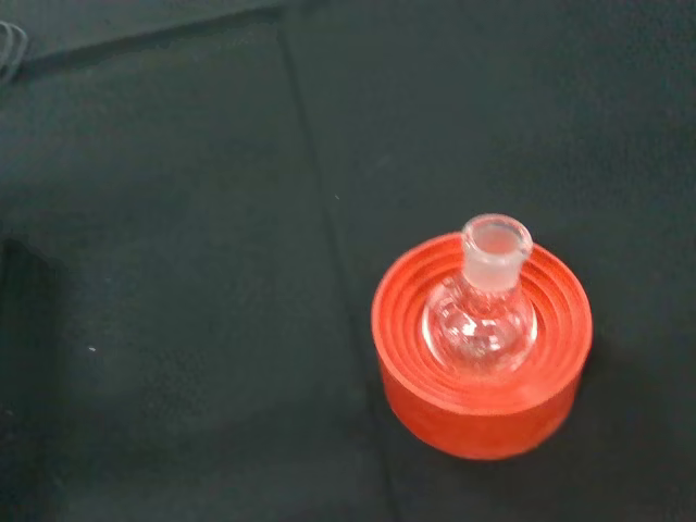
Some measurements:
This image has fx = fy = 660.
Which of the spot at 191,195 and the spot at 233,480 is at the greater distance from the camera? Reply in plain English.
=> It's the spot at 191,195.
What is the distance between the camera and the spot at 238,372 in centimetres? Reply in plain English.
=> About 34.4 cm.
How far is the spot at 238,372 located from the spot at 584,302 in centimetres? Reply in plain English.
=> They're about 17.3 cm apart.
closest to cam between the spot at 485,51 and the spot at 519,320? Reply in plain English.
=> The spot at 519,320, by the look of it.
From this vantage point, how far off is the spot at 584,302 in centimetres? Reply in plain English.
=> Close to 28.7 cm.
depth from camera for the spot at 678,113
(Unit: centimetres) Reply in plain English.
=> It's about 42.0 cm away.
